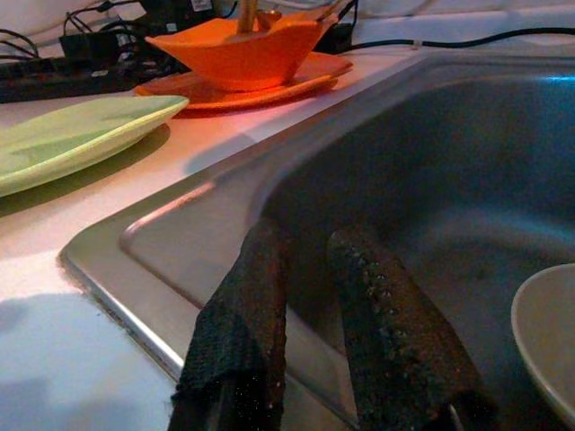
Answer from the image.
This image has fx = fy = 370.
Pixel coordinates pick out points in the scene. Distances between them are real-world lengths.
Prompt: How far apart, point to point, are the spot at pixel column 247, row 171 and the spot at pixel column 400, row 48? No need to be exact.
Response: 355 mm

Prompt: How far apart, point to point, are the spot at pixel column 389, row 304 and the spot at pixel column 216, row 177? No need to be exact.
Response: 162 mm

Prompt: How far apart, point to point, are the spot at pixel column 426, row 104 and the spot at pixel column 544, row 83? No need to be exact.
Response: 108 mm

